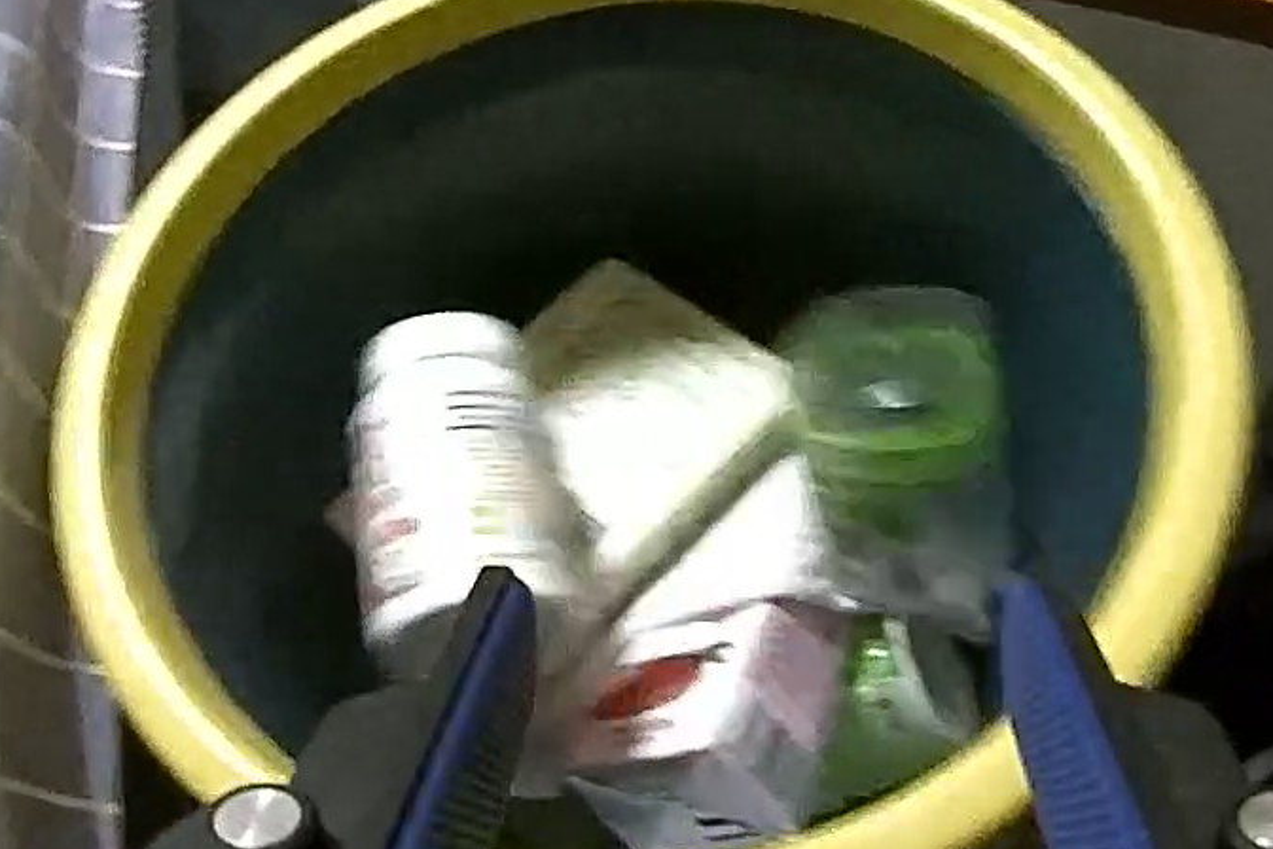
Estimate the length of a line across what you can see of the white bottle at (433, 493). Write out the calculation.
True span ≈ 4.7 cm
Edge pixels: (355, 502), (556, 481)
Span in the image = √((556 − 355)² + (502 − 481)²) = 202 px
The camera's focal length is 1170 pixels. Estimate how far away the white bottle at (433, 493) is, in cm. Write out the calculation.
Distance = focal length × true span / span in the image = 1170 × 4.7 / 202 = 27.2 cm
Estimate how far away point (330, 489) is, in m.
0.296
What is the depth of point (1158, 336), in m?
0.218
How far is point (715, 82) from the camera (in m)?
0.303
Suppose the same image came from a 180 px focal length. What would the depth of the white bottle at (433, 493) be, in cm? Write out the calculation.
Distance = focal length × true span / span in the image = 180 × 4.7 / 202 = 4.2 cm
